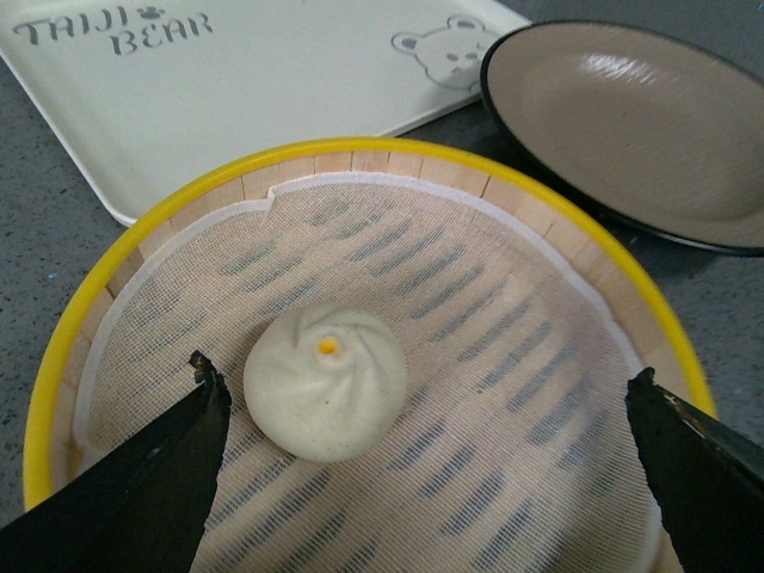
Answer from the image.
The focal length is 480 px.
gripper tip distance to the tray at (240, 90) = 30.4 cm.
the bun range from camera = 15.1 cm.
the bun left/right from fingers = Left: 2.7 cm.
